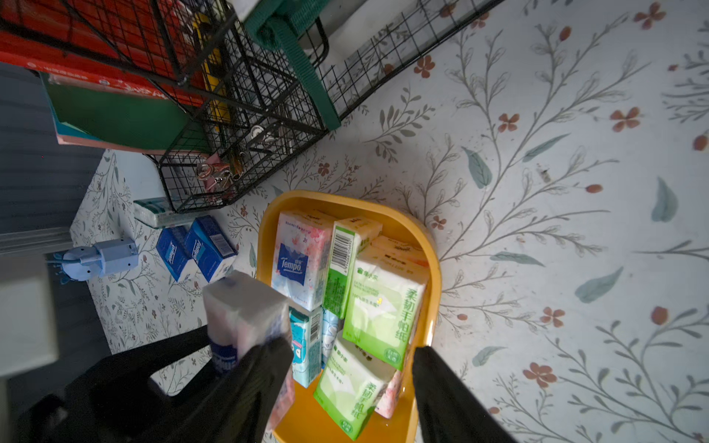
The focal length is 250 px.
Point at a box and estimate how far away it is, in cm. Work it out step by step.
Location: (208, 243)
Opposite edges: (193, 258), (225, 237)
Span in pixels = √((225 − 193)² + (258 − 237)²) = 38 px
Actual span ≈ 5.6 cm
Distance from the camera = focal length × actual span ÷ span in pixels = 250 × 5.6 ÷ 38 = 36.8 cm
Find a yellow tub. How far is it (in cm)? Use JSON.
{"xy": [306, 425], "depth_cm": 26.5}
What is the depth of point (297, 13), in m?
0.155
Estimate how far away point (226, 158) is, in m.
0.339
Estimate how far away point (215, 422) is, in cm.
6.4
